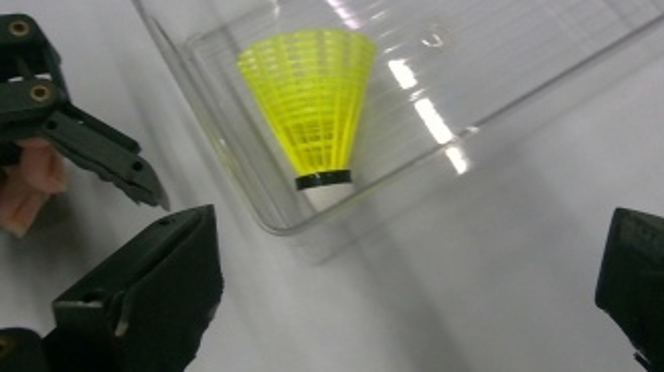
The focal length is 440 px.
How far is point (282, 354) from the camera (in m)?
0.21
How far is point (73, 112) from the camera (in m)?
0.14
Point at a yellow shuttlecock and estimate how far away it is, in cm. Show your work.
Position in the image: (310, 104)
Edge pixels: (272, 127), (367, 80)
Size in pixels = sqrt((367 - 272)^2 + (127 - 80)^2) = 106 px
Real size: about 4.8 cm
Distance from the camera = focal length * real size / size in pixels = 440 * 4.8 / 106 = 19.9 cm
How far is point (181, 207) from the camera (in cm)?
22.8
